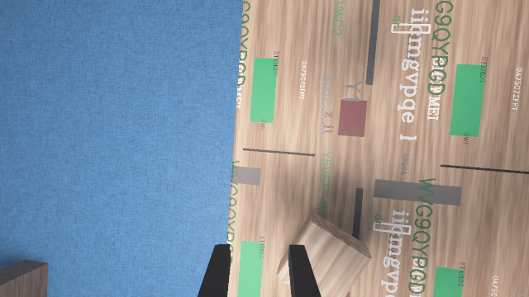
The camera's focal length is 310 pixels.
Figure out the three-component gripper-frame offset to the block. In centimetres, please. Reply in plain English.
4.9 centimetres to the right, 6.8 centimetres down and 5.8 centimetres forward to reach the block.

Point x=313, y=26: how far in front of the fingers, along the direction the hand points? In centimetres, please. Tell me briefly.
Approx. 16.4 centimetres.

Verify: TCP axis passes within 4 centimetres of point x=313, y=26.
nope

Is 9.2 centimetres more than the distance from the fingertips to point x=503, y=113?
nope

Would point x=392, y=119 remain out ahead of the end effector after it moves 20 centimetres forward?
nope

sideways and vertical correction to aim the gripper at point x=392, y=119? In centimetres, please. Answer in a sentence.
Slide 10.2 centimetres to the right and 1.1 centimetres up.

